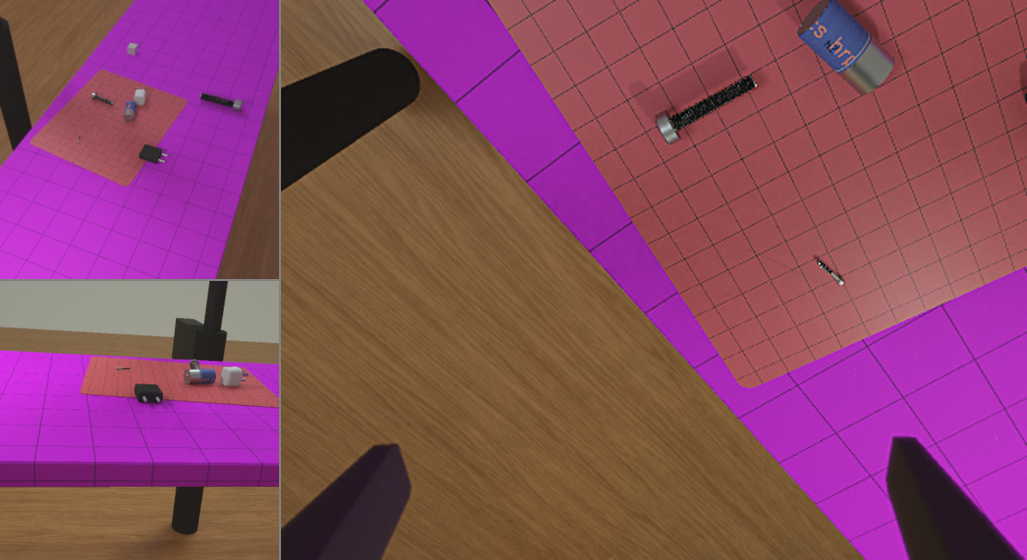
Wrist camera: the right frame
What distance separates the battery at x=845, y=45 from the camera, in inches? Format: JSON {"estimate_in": 12.9}
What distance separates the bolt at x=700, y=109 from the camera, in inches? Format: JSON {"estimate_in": 14.1}
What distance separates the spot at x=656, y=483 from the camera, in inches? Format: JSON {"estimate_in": 56.0}
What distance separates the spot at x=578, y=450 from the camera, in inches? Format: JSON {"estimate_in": 54.2}
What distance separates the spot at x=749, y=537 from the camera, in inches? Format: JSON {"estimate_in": 59.2}
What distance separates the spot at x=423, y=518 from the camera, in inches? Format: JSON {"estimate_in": 58.5}
